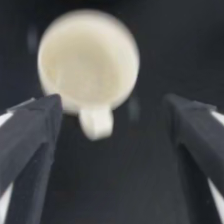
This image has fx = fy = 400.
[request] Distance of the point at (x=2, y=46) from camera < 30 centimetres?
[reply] no
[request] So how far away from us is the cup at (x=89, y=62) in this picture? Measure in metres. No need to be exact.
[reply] 0.40
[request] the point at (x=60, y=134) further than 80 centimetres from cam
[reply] no
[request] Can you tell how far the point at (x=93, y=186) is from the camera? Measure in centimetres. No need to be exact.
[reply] 39
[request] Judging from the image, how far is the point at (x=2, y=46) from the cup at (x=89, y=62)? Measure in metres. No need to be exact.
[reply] 0.09
